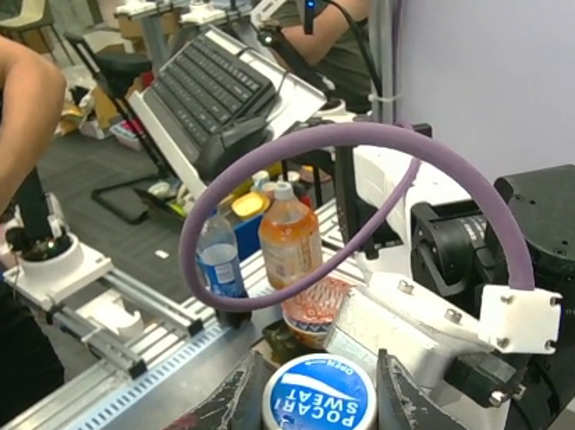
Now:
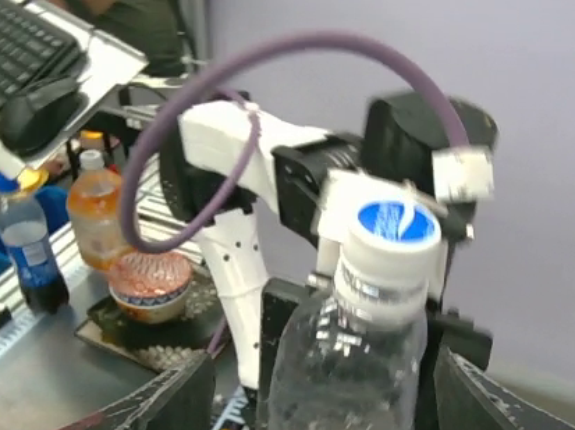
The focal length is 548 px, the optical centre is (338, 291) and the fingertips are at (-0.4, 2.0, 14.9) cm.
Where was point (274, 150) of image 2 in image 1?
[414, 208]
